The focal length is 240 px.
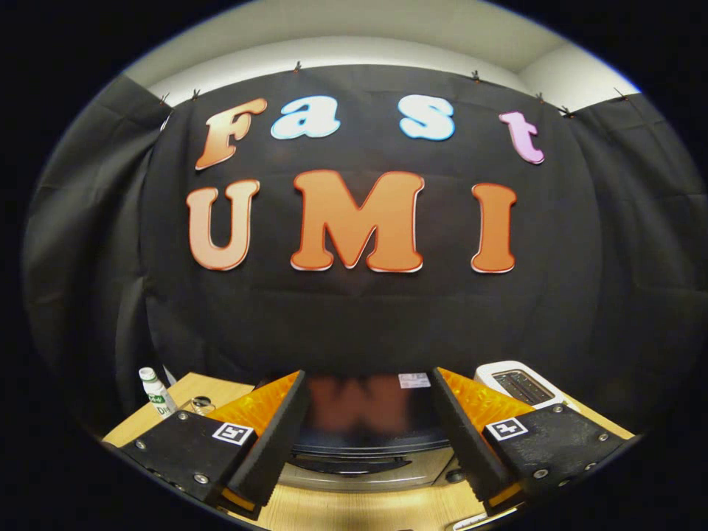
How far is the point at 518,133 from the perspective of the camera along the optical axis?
0.609 meters

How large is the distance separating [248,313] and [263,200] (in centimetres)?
38.4

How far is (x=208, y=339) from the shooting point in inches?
27.51

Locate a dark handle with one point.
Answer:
(359, 464)

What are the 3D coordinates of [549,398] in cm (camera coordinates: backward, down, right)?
(-23.6, 25.0, 32.1)

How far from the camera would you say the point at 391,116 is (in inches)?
25.08

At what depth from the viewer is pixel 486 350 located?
625 millimetres

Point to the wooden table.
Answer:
(359, 509)

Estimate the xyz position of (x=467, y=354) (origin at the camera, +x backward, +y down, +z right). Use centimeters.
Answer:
(-62.8, 30.7, 34.3)

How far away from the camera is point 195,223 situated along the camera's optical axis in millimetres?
682

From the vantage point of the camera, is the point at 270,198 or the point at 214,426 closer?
the point at 214,426

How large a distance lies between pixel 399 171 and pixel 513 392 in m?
0.670

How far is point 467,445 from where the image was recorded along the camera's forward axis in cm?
6.2

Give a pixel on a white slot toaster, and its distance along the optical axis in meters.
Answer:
(523, 383), 0.307 meters

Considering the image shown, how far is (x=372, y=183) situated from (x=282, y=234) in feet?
0.969

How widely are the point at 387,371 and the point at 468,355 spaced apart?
255 mm

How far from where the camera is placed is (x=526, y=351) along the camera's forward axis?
2.019 feet

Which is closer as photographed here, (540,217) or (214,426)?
(214,426)

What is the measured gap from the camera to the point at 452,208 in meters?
0.625

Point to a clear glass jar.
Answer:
(203, 404)

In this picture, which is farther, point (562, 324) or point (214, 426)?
point (562, 324)

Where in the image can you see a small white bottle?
(156,395)

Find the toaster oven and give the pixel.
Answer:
[367,431]
